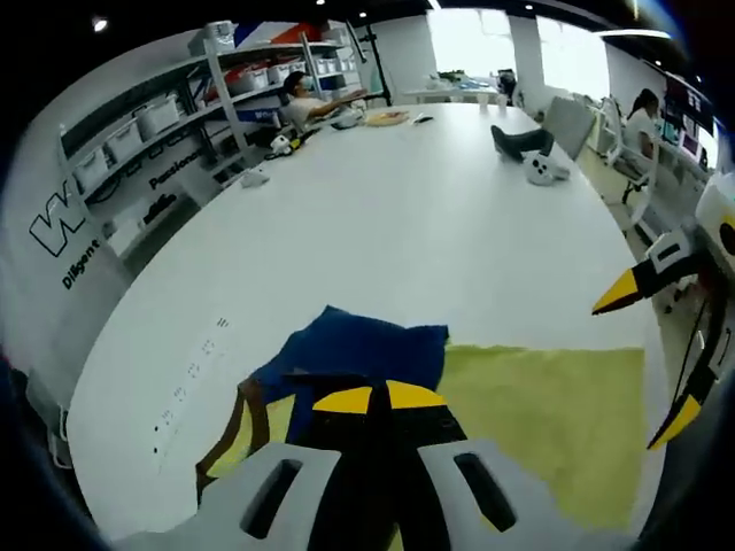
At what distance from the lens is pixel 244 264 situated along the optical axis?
1.739 feet

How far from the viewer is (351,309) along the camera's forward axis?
35.4cm

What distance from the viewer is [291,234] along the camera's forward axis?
23.24 inches

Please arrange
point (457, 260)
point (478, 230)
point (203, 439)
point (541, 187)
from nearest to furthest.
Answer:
point (203, 439)
point (457, 260)
point (478, 230)
point (541, 187)

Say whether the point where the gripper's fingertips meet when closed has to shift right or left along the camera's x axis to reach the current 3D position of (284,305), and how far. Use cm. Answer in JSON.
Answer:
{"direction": "left", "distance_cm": 14.7}

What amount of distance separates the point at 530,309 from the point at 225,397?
1.441ft

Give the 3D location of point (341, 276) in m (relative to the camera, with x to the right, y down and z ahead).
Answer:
(-0.054, 0.000, 0.420)

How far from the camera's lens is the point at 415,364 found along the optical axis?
25.3 cm

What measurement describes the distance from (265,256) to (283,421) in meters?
0.412

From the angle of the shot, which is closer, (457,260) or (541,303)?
(541,303)

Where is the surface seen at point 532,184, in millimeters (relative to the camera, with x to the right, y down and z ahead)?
(478, -274, 579)

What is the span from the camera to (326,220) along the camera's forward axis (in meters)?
0.604

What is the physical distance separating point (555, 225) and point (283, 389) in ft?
1.891

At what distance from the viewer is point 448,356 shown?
0.837 feet

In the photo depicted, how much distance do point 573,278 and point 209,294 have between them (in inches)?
28.46

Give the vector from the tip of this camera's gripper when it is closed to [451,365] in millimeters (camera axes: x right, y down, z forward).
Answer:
(90, 49, 122)

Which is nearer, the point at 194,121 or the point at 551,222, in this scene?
the point at 551,222

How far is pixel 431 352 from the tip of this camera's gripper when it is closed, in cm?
15.5

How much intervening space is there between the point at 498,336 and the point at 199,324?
1.716 feet

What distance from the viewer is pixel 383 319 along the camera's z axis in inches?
12.92

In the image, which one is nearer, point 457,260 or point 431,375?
point 431,375

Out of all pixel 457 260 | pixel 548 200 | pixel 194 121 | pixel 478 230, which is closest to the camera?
pixel 457 260

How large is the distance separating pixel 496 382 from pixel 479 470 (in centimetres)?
20.6

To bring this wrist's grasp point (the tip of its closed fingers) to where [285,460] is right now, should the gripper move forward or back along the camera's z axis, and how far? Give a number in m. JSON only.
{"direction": "back", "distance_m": 0.068}

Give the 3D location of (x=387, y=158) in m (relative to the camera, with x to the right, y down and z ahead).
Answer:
(0.057, -0.454, 0.871)

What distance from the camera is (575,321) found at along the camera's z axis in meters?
0.242

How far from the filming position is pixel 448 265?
385 mm
